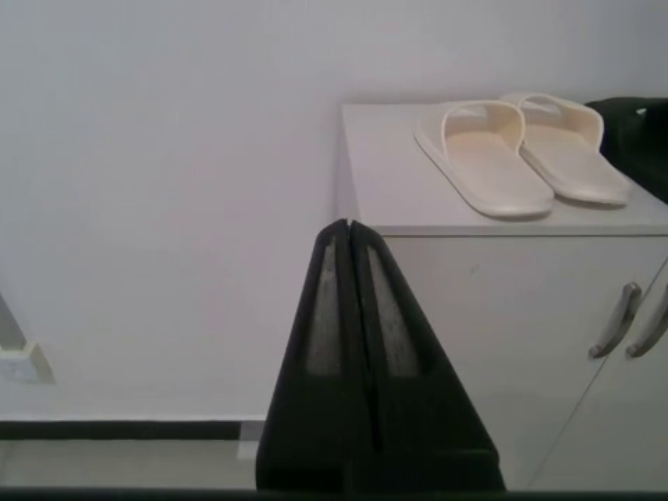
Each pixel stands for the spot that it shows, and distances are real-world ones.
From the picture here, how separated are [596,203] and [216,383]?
0.634 m

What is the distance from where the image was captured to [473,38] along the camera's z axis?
478mm

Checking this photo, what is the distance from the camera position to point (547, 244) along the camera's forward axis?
31.8 cm

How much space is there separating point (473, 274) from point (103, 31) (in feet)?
1.386

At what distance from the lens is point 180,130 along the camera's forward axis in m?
0.504

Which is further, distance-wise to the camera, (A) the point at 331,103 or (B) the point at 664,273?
(A) the point at 331,103

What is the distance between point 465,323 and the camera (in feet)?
1.171

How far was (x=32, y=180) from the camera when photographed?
0.523m

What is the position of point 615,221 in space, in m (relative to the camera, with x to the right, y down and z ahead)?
(0.192, -0.019, 0.317)

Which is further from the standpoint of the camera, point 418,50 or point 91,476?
point 91,476

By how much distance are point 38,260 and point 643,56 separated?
0.773 metres

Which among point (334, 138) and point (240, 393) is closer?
point (334, 138)

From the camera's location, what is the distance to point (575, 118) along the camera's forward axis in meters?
0.392

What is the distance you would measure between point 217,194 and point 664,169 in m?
0.443

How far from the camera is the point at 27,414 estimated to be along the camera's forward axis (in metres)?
0.781

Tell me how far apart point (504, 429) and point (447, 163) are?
11.01 inches

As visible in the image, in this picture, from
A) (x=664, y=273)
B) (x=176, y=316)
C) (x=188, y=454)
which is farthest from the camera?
(x=188, y=454)

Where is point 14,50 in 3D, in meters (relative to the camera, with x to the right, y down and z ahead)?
(-0.327, -0.204, 0.445)

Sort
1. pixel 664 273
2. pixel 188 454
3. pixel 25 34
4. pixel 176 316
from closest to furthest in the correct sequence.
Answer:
pixel 664 273
pixel 25 34
pixel 176 316
pixel 188 454

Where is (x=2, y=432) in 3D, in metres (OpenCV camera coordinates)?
(-0.616, 0.337, 0.796)

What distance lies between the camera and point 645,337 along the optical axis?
1.260 ft

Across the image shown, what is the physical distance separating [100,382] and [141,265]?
0.277 meters

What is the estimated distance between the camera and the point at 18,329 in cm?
65.8
